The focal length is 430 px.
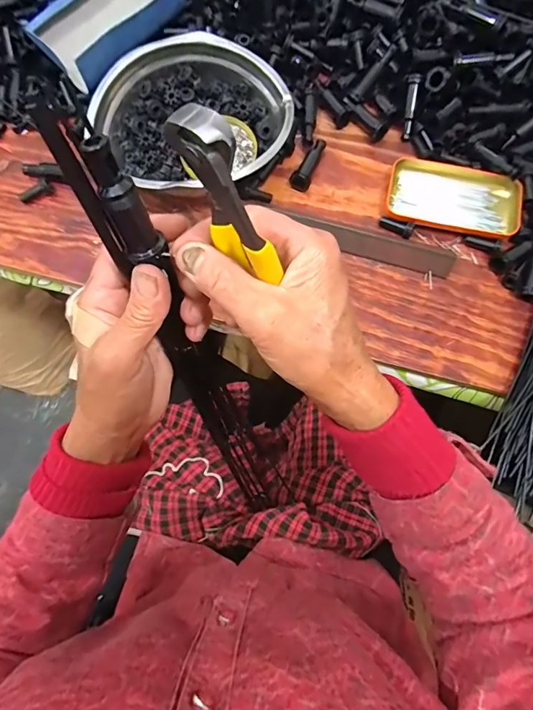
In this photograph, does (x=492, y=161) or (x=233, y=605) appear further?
(x=492, y=161)

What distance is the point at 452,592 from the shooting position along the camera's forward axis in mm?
269

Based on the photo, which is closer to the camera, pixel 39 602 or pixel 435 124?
pixel 39 602

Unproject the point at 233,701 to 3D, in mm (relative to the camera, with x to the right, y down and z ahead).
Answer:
(-17, 178, 222)

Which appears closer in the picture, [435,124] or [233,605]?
[233,605]

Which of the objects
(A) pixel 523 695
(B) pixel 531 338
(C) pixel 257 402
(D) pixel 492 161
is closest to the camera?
(A) pixel 523 695

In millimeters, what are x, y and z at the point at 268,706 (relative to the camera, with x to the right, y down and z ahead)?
(1, 176, 217)

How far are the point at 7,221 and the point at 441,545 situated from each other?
0.543 m

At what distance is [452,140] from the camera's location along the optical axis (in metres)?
0.508

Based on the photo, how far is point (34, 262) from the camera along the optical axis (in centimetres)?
49.9

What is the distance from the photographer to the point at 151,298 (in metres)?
0.233

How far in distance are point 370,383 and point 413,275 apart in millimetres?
287

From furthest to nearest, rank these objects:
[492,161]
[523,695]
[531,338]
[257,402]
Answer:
[257,402]
[492,161]
[531,338]
[523,695]

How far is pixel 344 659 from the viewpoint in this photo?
236mm

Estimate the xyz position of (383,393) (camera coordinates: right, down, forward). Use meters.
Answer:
(0.064, 0.021, 0.235)

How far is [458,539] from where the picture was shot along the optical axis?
0.258 m

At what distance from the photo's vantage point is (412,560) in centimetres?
28.6

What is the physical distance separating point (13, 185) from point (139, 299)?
40.6cm

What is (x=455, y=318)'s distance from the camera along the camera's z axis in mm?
468

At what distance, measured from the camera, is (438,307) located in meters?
0.469

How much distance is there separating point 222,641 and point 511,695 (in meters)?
0.159

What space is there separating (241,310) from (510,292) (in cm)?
38.4

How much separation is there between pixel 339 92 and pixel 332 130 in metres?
0.044
